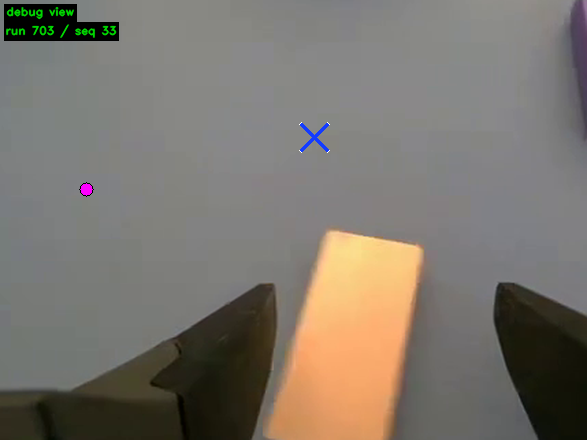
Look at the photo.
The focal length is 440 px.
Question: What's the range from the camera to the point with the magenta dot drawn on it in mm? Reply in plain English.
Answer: The depth of the point with the magenta dot drawn on it is 182 millimetres.

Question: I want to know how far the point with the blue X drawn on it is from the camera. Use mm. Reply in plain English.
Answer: The camera's distance to the point with the blue X drawn on it comes out to 177 millimetres.

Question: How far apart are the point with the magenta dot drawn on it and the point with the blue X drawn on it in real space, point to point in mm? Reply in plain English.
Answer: Between the point with the magenta dot drawn on it and the point with the blue X drawn on it, the distance is 92 millimetres.

